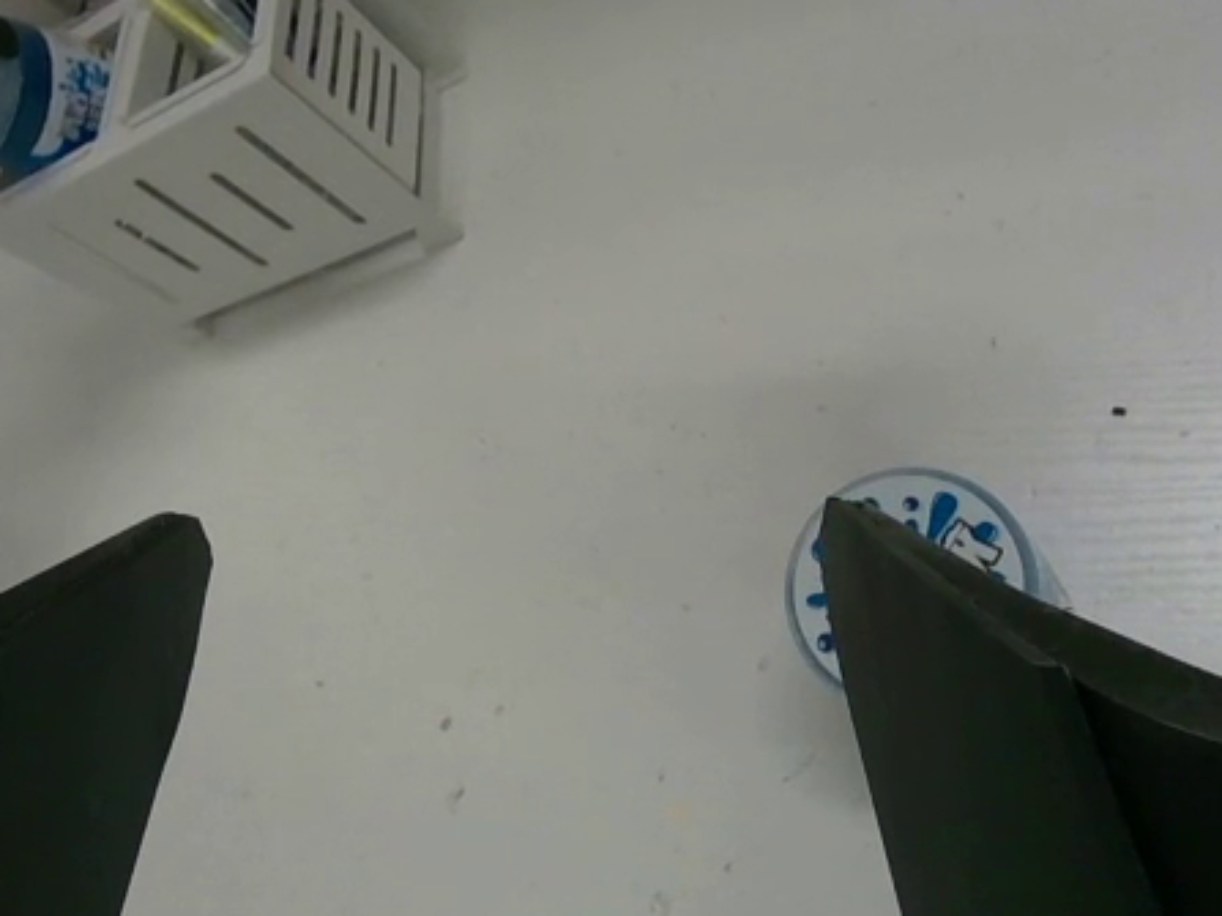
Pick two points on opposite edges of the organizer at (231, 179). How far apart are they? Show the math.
Physical span ≈ 22.1 cm
Edge pixels: (39, 265), (431, 31)
Span in the image = √((431 − 39)² + (265 − 31)²) = 457 px
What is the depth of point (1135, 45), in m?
0.369
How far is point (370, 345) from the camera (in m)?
0.514
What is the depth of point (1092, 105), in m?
0.369
